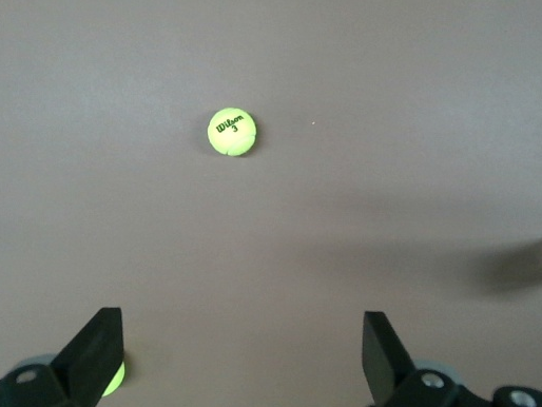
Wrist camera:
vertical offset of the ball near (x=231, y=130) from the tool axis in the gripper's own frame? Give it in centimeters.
9.5 cm up

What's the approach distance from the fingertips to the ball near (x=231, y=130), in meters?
0.411 m

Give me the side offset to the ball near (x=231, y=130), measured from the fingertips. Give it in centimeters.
4.2 cm to the left

